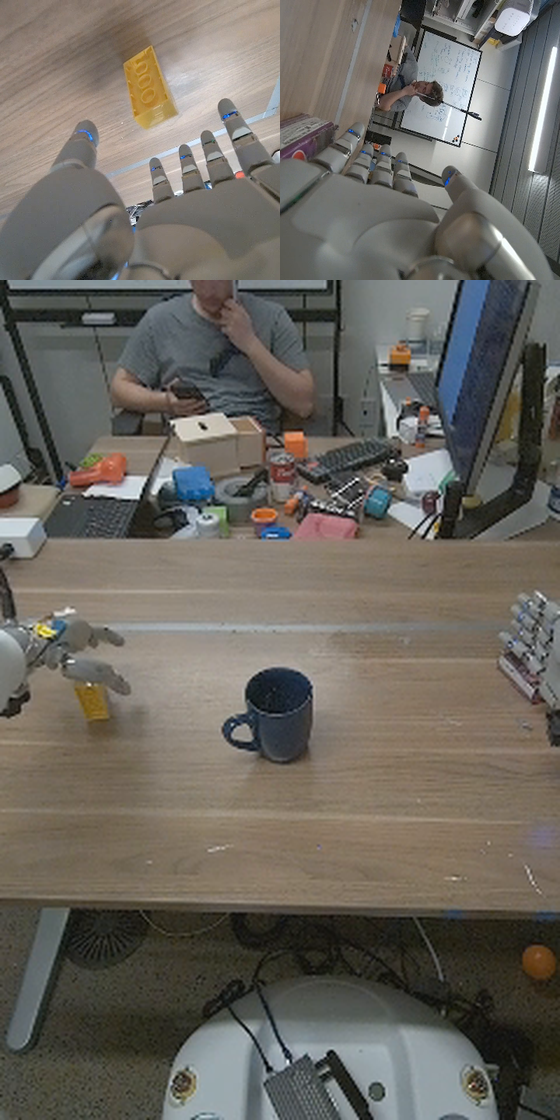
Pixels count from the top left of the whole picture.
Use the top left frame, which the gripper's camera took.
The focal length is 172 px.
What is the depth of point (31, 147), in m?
0.24
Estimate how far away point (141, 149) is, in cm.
30.7
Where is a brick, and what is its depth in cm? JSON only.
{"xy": [149, 86], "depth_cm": 14.4}
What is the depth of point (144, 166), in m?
0.36
